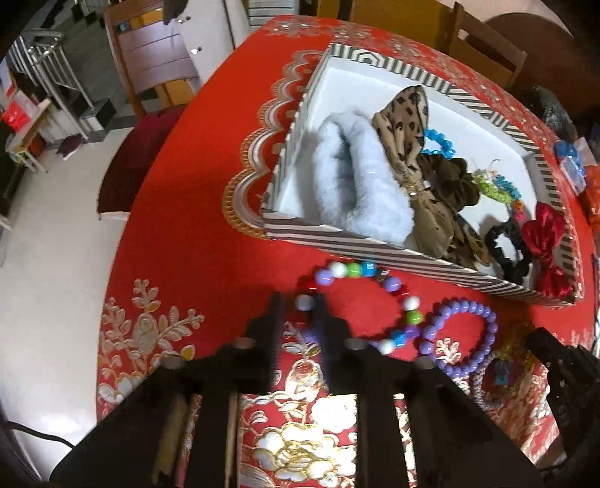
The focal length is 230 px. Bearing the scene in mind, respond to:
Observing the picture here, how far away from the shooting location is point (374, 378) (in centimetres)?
6.1

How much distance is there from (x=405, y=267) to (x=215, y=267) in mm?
113

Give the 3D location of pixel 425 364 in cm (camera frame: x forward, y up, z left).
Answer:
(6.5, -4.2, -4.5)

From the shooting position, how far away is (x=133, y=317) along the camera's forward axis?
119 mm

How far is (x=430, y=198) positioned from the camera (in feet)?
0.441

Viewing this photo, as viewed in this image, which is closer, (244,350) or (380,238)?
(244,350)

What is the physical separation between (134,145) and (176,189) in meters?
0.650

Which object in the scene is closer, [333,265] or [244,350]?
[244,350]

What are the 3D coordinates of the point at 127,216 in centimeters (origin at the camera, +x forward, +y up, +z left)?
(48.0, 7.7, 44.2)

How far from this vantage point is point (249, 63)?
21.3cm

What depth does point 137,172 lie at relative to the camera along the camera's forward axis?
51.5 centimetres

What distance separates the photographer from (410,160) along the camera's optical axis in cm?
13.5

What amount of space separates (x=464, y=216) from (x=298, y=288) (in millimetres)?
147

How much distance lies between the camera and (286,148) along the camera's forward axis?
0.121m

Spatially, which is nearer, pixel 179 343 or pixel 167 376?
pixel 167 376

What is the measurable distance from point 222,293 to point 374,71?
27.1 cm

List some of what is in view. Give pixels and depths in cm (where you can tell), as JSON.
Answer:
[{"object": "striped tray", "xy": [360, 240], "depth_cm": 10.7}, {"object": "fluffy scrunchie", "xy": [356, 180], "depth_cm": 10.7}, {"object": "leopard bow", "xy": [409, 113], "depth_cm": 12.7}, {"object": "multicoloured bead bracelet", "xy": [390, 285]}, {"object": "purple bead bracelet", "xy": [461, 338]}]

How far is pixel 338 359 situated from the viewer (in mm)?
73
